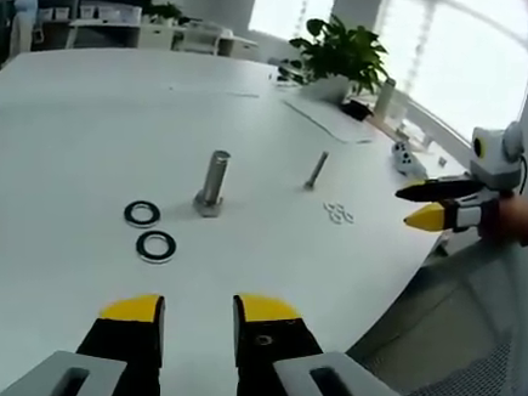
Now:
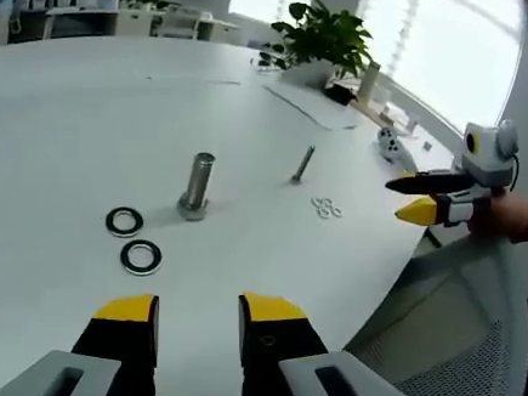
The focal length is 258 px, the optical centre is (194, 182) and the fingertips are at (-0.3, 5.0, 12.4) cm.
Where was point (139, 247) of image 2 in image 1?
[155, 237]
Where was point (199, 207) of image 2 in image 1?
[214, 203]
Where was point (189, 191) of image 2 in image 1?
[206, 188]
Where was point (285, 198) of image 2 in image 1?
[298, 202]
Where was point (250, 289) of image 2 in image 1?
[248, 290]
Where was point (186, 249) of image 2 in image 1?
[200, 243]
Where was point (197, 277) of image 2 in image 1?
[209, 269]
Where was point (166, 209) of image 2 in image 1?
[183, 205]
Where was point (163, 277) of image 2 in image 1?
[176, 267]
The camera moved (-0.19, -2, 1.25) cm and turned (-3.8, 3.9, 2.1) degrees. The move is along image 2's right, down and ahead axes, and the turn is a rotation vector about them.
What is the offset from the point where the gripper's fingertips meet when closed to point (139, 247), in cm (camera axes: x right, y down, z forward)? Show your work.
Match in image 1: (155, 237)
Lens distortion: small
Corrected for the turn = (155, 237) rotated by (3.8, -3.9, -2.1) degrees = (139, 222)
Parallax in y = 222 - 247 = -25 px
Pixels from centre = 222 - 182 = 40 px
Depth = (focal length * move down - pixels from centre * move ahead) / parallax = (258 * (-2) - 40 * 1.25) / (-25) = (-516 - 50) / (-25) = -566 / (-25) = 22.6 cm
Right of the camera ~ -5.0 cm
Down from the camera ~ 5.9 cm
From the fingertips = (right, down, depth) - fingertips = (-5.0, 5.9, 22.6) - (-0.3, 5.0, 12.4) = (-4.7, 0.9, 10.2) cm
Between the fingers? no
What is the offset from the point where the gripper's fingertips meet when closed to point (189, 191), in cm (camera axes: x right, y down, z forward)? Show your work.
Match in image 1: (206, 188)
Lens distortion: small
Corrected for the turn = (206, 188) rotated by (3.8, -3.9, -2.1) degrees = (188, 171)
Parallax in y = 171 - 191 = -20 px
Pixels from centre = 171 - 182 = -11 px
Depth = (focal length * move down - pixels from centre * move ahead) / parallax = (258 * (-2) - (-11) * 1.25) / (-20) = (-516 - (-13.75)) / (-20) = -502.25 / (-20) = 25.1 cm
Right of the camera = (x - centre x) * depth / focal length = (189 - 194) * 25.1 / 258 = -0.5 cm
Down from the camera = (y - centre y) * depth / focal length = (191 - 182) * 25.1 / 258 = 0.9 cm
From the fingertips = (right, down, depth) - fingertips = (-0.5, 0.9, 25.1) - (-0.3, 5.0, 12.4) = (-0.2, -4.1, 12.7) cm
Between the fingers? no
